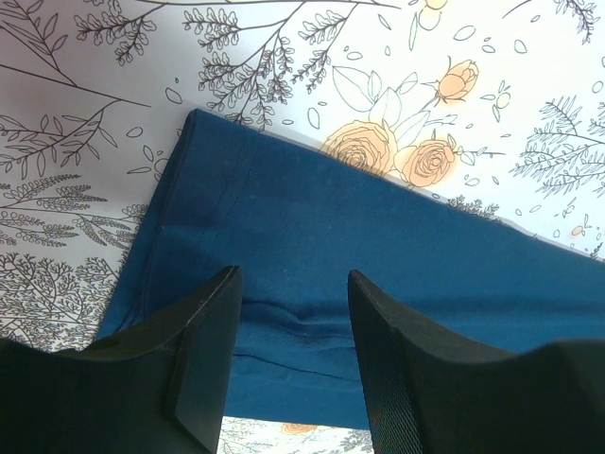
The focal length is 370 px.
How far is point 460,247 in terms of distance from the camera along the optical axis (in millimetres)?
223

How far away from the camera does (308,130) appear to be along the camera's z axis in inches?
6.26

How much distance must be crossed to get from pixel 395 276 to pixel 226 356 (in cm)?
13.1

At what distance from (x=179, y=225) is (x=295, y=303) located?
0.082 meters

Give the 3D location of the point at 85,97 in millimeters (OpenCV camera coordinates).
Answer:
(-74, -47, 130)

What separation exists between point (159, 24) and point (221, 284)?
0.089 m

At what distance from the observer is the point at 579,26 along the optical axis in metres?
0.163

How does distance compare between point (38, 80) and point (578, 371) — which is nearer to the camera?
point (578, 371)

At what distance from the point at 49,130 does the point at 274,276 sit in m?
0.118

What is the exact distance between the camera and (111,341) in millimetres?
74

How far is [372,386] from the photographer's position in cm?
9.9

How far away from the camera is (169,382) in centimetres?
6.9

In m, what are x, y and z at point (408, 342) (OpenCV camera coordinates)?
(0.023, 0.023, 0.074)

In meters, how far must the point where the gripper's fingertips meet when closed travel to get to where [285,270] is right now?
0.047

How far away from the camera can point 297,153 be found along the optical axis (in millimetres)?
159

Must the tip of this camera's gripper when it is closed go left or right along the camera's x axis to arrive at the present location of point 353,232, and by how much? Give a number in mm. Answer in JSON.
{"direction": "right", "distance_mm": 31}

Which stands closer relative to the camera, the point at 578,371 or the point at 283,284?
the point at 578,371

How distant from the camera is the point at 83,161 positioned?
0.142 m

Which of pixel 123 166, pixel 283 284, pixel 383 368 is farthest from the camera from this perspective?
pixel 283 284

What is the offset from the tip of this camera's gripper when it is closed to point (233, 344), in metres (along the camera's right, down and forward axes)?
(-0.021, 0.023, -0.017)

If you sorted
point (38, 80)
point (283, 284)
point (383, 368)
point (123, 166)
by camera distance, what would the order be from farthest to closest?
1. point (283, 284)
2. point (123, 166)
3. point (38, 80)
4. point (383, 368)

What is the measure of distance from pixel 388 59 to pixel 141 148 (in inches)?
4.15

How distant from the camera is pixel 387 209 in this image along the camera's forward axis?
0.623 feet

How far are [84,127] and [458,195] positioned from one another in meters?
0.182

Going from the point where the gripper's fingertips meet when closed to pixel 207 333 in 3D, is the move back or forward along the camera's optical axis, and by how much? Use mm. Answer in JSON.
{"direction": "back", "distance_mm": 55}

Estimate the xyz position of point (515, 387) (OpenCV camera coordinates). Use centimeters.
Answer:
(2.4, 1.7, 4.0)

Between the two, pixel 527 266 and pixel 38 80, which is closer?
pixel 38 80
